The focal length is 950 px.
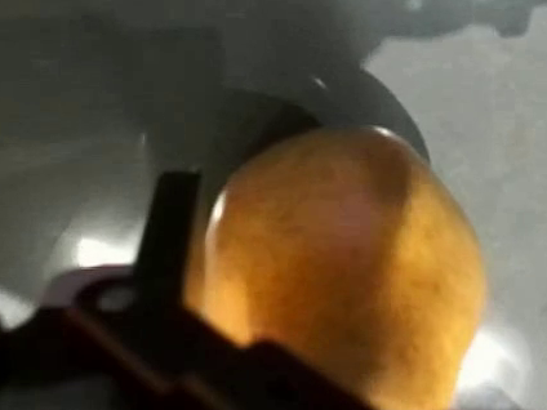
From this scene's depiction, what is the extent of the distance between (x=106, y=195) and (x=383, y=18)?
8.2cm

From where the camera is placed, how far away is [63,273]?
232 mm

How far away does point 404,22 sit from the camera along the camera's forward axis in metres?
0.24

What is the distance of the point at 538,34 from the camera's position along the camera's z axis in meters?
0.25

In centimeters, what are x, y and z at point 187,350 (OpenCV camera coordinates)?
(-0.9, 1.6, 10.6)

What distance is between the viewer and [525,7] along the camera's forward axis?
247mm

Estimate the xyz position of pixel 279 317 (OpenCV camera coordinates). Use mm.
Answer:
(1, 20, 170)

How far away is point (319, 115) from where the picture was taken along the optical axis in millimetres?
239

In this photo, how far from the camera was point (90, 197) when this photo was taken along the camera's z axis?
0.23 m

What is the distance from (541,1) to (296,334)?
0.429ft

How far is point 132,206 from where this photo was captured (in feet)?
0.76

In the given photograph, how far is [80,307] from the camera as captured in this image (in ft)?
0.38

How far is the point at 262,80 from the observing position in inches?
9.09

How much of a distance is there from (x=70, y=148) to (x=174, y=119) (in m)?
0.03

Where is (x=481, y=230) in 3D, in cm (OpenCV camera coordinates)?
(5.9, 0.7, 27.0)
